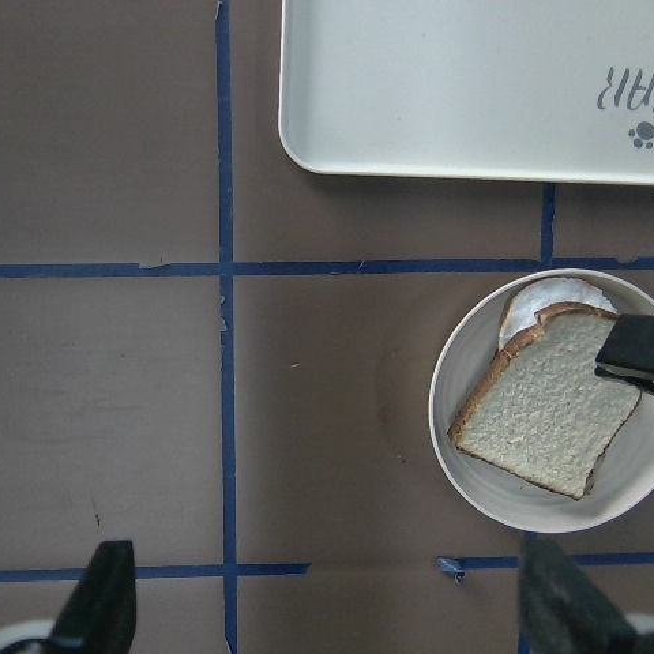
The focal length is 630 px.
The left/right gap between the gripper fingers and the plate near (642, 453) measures 269 mm right.
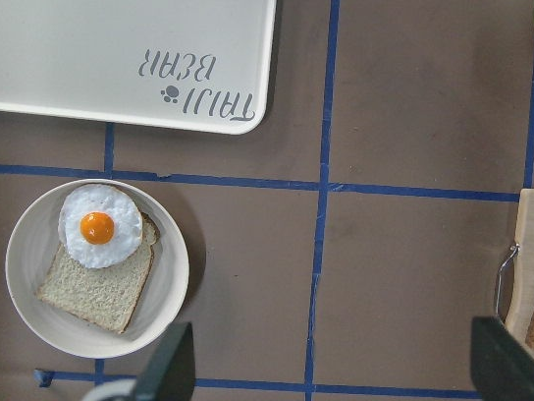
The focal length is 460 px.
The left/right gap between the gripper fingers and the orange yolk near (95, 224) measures 223 mm left.
